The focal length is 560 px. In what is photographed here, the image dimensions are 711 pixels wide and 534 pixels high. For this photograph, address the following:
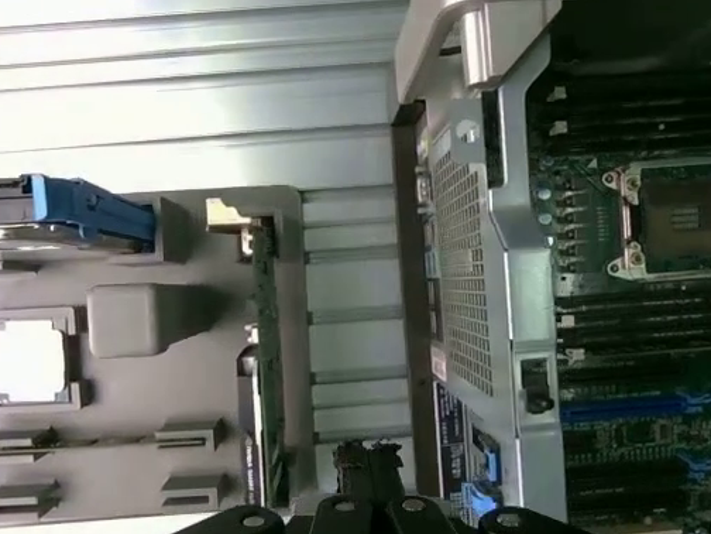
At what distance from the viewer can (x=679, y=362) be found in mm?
355

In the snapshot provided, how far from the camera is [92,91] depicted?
362 millimetres

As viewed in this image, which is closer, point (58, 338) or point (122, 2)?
point (58, 338)

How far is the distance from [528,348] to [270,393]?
0.144 m

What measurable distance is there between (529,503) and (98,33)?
1.217 ft

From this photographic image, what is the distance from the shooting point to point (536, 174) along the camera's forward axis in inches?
13.91

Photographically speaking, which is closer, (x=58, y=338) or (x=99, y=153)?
(x=58, y=338)

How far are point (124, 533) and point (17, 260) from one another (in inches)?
7.43

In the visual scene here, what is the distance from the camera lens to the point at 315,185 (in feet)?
1.196

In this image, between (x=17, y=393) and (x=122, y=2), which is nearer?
(x=17, y=393)

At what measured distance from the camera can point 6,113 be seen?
36.0 cm

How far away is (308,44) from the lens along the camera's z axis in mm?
367

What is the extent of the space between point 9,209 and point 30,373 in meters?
0.171

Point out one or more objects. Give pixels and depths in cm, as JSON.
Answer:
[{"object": "case", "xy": [477, 238], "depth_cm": 23.3}, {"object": "holder", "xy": [138, 324], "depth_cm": 21.4}, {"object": "gpu", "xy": [263, 363], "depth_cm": 27.9}]

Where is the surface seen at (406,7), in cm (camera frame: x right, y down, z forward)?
(3.3, -16.7, 36.9)

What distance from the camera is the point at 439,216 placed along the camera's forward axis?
0.996ft

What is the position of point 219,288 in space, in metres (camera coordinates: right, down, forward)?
(-0.087, 0.014, 0.354)

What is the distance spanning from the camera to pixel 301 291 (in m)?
0.359
